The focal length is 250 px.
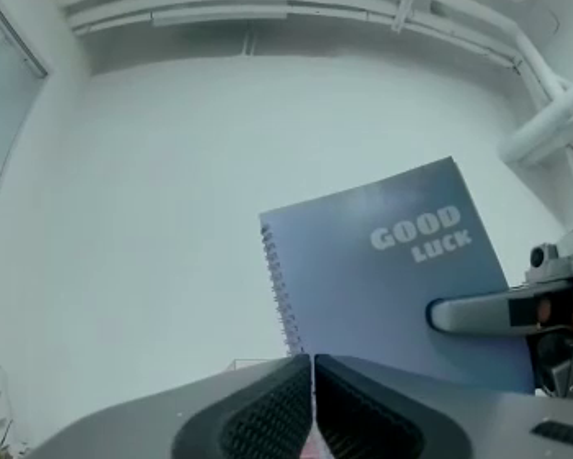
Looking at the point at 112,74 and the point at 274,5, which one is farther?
the point at 112,74

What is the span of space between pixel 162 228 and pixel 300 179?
0.652 m

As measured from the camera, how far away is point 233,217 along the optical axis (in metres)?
1.062

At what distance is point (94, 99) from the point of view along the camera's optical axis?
1.280 meters

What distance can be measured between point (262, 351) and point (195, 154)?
0.943 m

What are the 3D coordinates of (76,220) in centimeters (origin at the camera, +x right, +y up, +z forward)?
(-100.3, 4.6, 99.8)

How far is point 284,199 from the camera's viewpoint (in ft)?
3.625

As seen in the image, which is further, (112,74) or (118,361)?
(112,74)

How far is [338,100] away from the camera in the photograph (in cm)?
130.9

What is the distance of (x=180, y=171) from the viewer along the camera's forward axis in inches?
44.35

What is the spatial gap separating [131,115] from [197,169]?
60.5cm

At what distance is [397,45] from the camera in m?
1.528

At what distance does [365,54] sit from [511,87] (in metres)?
1.250

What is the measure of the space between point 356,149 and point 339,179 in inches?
8.12

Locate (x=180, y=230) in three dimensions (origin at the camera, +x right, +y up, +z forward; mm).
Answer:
(-452, -3, 1025)

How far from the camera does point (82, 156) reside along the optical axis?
112.3 cm

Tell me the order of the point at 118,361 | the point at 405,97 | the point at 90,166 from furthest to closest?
1. the point at 405,97
2. the point at 90,166
3. the point at 118,361

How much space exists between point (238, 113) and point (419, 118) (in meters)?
1.055

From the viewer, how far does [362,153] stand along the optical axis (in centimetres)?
119.8

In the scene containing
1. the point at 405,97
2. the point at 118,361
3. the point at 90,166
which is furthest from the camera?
the point at 405,97

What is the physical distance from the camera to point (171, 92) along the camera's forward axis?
1313 millimetres

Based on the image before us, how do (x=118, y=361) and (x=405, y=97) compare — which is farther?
(x=405, y=97)

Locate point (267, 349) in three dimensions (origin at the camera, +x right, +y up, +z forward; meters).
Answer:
(-0.076, -0.458, 0.884)
